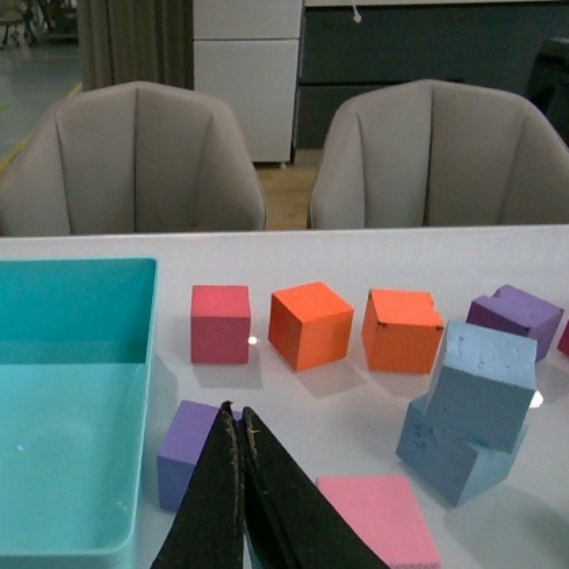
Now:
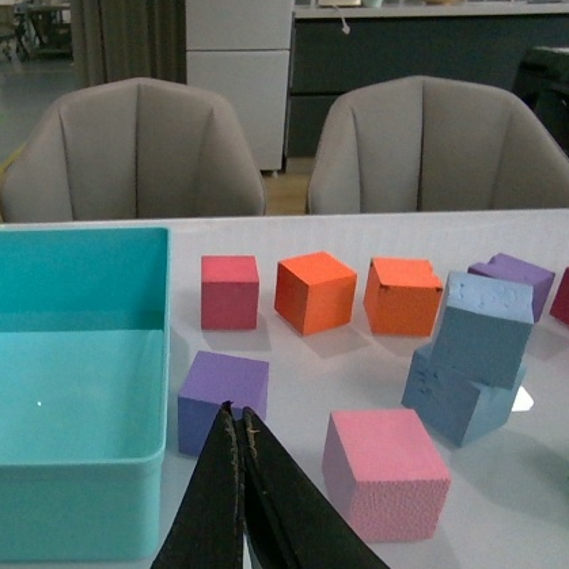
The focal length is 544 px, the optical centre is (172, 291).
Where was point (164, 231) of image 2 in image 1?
[153, 262]
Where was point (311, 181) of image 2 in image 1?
[314, 190]
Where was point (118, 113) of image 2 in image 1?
[116, 118]
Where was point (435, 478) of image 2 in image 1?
[423, 562]
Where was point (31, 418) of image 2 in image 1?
[11, 465]
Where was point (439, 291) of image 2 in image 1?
[439, 330]
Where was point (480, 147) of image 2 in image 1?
[490, 155]
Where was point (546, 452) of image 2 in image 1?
[547, 514]
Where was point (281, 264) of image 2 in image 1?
[275, 295]
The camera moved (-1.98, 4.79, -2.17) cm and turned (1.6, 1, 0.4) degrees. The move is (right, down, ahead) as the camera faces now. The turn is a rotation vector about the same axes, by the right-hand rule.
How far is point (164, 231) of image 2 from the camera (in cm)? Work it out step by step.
Match in image 1: (153, 262)
Lens distortion: small
Corrected for the turn = (153, 262) rotated by (-1.6, -1, -0.4) degrees = (143, 277)
Disparity in y = 277 - 231 = 46 px
Pixels from centre = 277 - 291 = -14 px
Depth = (focal length · move down - pixels from centre · move ahead) / disparity = (544 · 4.79 - (-14) · (-2.17)) / 46 = (2605.76 - 30.38) / 46 = 2575.38 / 46 = 56.0 cm
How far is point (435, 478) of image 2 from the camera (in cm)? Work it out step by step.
Match in image 1: (423, 562)
Lens distortion: small
Corrected for the turn = (423, 562) rotated by (-1.6, -1, -0.4) degrees = (417, 577)
Disparity in y = 577 - 478 = 99 px
Pixels from centre = 577 - 291 = 286 px
Depth = (focal length · move down - pixels from centre · move ahead) / disparity = (544 · 4.79 - 286 · (-2.17)) / 99 = (2605.76 - (-620.62)) / 99 = 3226.38 / 99 = 32.6 cm
